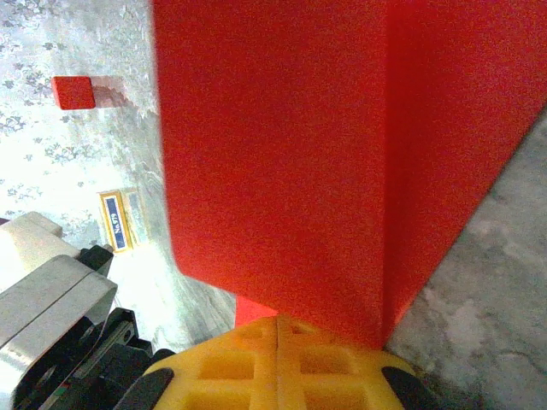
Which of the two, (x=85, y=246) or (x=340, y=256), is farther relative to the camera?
(x=85, y=246)

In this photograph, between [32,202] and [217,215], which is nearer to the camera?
[217,215]

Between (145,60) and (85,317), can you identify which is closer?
(85,317)

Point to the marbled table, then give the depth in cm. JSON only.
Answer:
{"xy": [487, 342], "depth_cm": 5.1}

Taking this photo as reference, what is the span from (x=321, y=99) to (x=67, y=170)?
651mm

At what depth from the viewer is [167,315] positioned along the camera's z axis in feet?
0.834

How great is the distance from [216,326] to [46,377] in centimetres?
6.9

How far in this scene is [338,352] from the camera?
7.1 cm

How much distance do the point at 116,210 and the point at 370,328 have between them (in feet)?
0.977

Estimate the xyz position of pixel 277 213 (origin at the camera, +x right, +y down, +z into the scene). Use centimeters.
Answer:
(0.1, 0.2, 7.7)

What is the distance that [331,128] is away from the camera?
0.062 metres

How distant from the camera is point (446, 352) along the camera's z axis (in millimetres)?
57

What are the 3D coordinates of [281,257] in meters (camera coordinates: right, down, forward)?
(0.002, 0.012, 0.080)

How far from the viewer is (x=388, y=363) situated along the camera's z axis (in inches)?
2.55

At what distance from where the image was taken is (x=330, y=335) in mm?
77

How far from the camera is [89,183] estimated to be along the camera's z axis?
579 millimetres

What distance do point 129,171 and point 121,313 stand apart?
0.115m

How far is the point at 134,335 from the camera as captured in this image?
192mm
